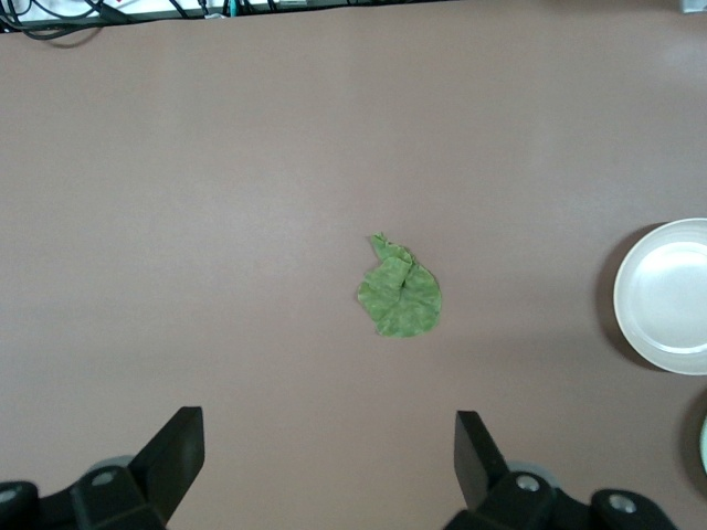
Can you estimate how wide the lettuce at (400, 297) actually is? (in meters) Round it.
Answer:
~0.11 meters
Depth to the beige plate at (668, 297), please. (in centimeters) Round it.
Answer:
~55 centimeters
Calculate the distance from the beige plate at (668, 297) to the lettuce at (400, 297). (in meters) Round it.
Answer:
~0.35 meters
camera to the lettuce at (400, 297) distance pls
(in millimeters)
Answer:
~584 millimeters
